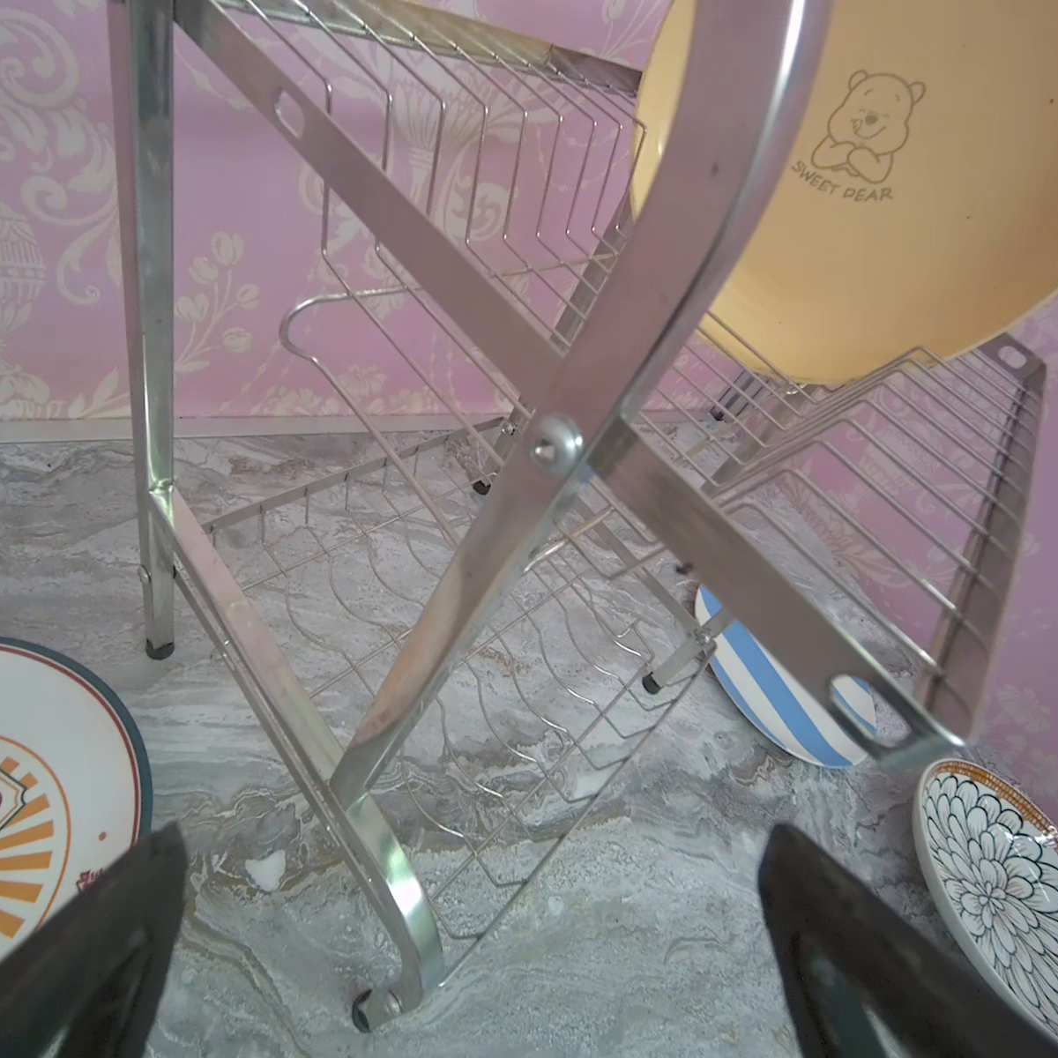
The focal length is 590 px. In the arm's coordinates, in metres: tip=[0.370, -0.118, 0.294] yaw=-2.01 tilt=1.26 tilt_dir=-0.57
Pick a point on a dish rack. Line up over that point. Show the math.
Dish rack: at (446, 611)
Going straight down, the gripper lands at: (254, 1036)
Gap right in the image ≈ -0.003 m
Gap up in the image ≈ 0.049 m
Image right, in the arm's axes = (cos(yaw), sin(yaw)) = (cos(-2.01), sin(-2.01)) = (-0.425, -0.905)
Image up, in the arm's axes = (-sin(yaw), cos(yaw)) = (0.905, -0.425)
Move = gap right · image right + gap up · image up = -0.003 · (-0.425, -0.905) + 0.049 · (0.905, -0.425) = (0.046, -0.018) m
Goal = tip + move = (0.370, -0.118) + (0.046, -0.018) = (0.416, -0.136) m
Distance to move = √(0.046² + (-0.018)²) = 0.049 m
Lined up before moving (within 0.02 m)? 0.049 ≥ 0.02, so no
